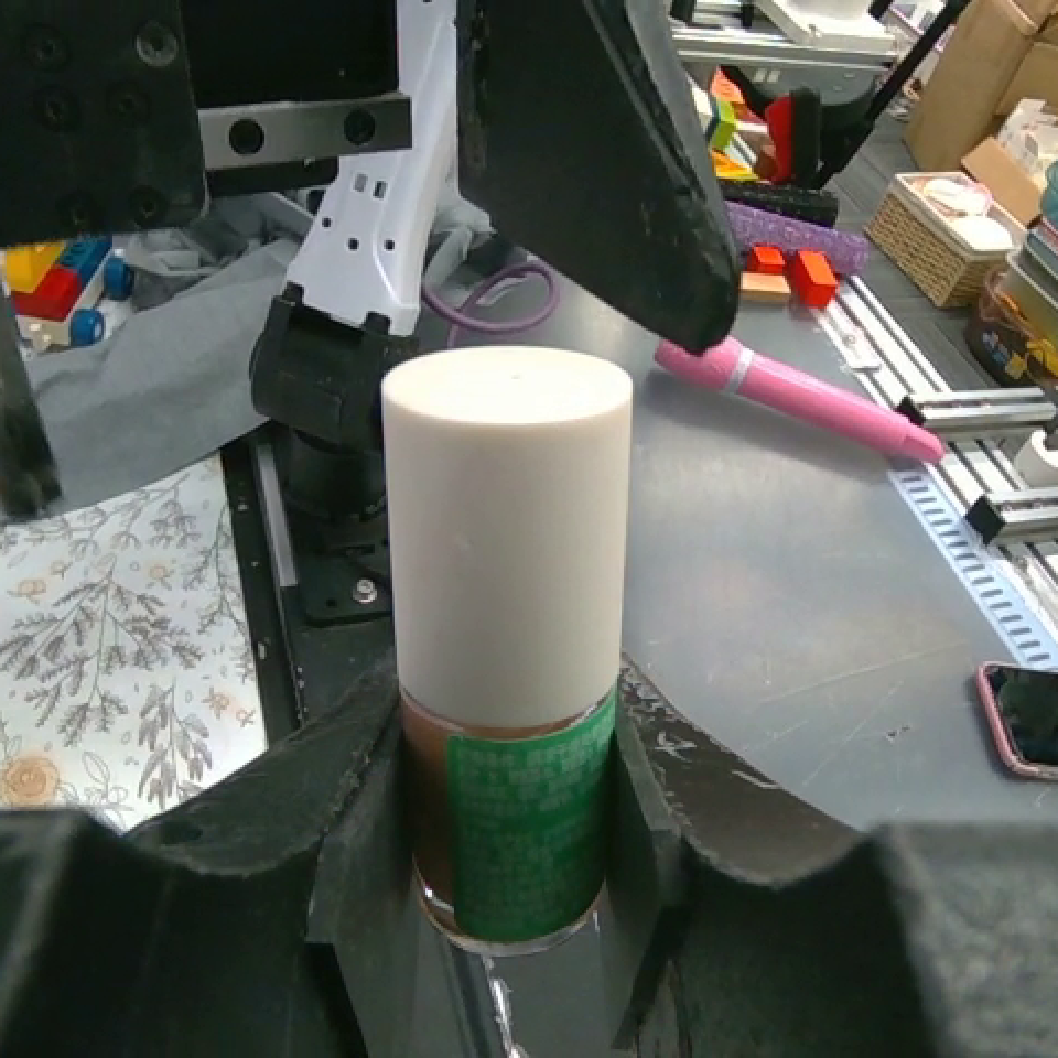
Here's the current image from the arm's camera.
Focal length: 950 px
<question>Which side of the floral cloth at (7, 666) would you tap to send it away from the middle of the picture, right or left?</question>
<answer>right</answer>
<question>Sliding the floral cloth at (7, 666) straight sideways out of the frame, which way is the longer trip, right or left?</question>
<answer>right</answer>
